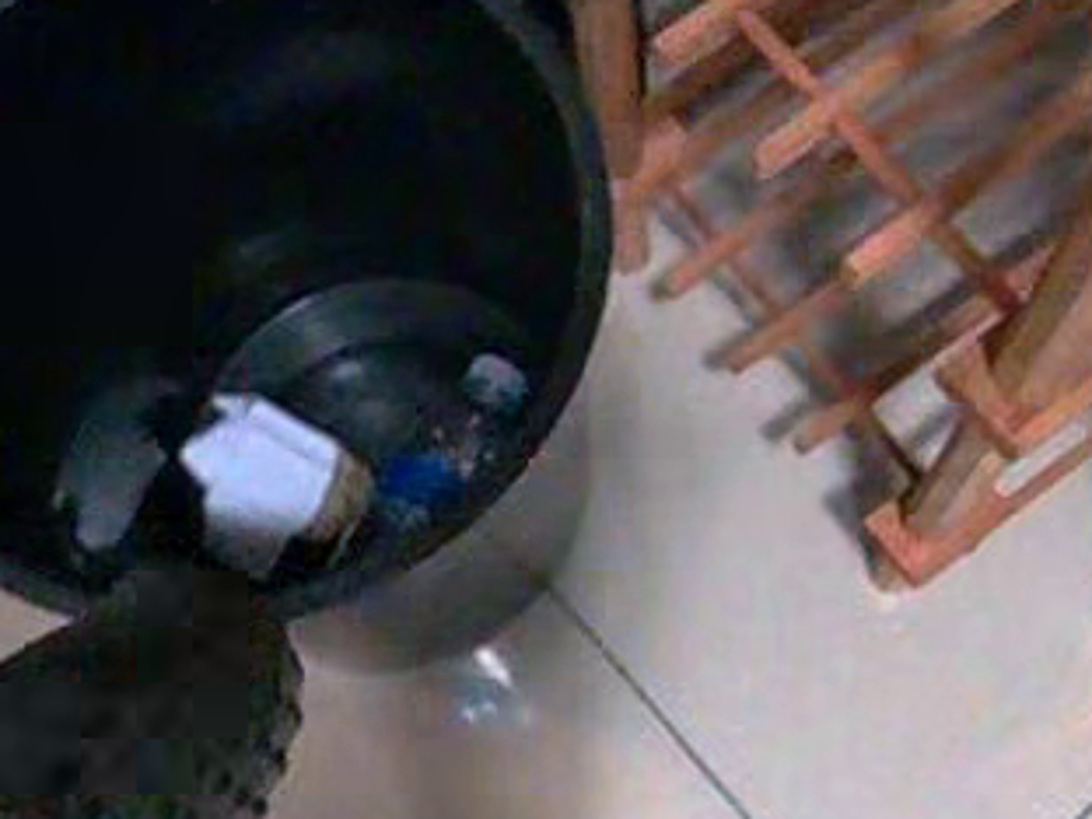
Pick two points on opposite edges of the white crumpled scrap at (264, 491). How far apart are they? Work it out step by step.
True size ≈ 8.7 cm
Endpoints: (186, 439), (338, 540)
Size in pixels = √((338 - 186)² + (540 - 439)²) = 182 px
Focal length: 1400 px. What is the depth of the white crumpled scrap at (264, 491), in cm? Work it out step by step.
Depth = focal length · true size / size in pixels = 1400 · 8.7 / 182 = 66.9 cm
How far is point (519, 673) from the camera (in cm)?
66.4
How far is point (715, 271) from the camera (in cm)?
70.4
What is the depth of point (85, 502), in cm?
57.8
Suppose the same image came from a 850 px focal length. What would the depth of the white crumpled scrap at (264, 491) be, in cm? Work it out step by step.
Depth = focal length · true size / size in pixels = 850 · 8.7 / 182 = 40.6 cm
